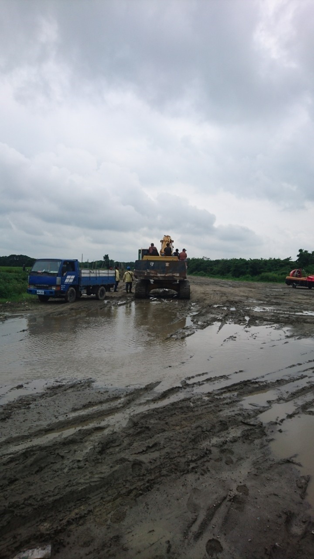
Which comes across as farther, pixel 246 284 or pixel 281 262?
pixel 281 262

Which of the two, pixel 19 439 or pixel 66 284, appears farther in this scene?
pixel 66 284

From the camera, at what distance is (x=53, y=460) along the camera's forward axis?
2992 millimetres

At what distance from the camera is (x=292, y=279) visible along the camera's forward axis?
28.1 meters

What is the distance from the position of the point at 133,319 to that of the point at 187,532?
353 inches

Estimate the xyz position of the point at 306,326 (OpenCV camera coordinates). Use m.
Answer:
(4.49, 1.41, 10.23)

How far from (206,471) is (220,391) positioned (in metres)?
1.98

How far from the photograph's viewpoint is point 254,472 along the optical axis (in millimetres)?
2922

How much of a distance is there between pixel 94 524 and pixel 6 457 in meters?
1.17

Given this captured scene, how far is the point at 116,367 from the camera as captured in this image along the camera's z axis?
588 cm

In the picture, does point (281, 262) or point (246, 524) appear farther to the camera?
point (281, 262)

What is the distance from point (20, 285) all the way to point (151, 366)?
1420 centimetres

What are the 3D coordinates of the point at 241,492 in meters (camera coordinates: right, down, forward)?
(0.66, 1.65, 2.65)

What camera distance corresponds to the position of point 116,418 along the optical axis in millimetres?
3896

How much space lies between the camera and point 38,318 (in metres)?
11.1

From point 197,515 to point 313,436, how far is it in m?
1.79

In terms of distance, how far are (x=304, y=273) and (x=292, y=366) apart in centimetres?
2762

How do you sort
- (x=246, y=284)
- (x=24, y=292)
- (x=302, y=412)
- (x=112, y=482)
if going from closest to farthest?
(x=112, y=482)
(x=302, y=412)
(x=24, y=292)
(x=246, y=284)

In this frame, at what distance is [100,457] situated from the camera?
3.04m

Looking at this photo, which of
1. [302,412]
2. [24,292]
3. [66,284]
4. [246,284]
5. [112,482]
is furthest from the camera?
[246,284]

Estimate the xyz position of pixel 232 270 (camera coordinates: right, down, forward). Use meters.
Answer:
(10.61, -1.26, 48.06)

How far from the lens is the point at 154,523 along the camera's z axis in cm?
233

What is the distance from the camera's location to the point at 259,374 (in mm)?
5656
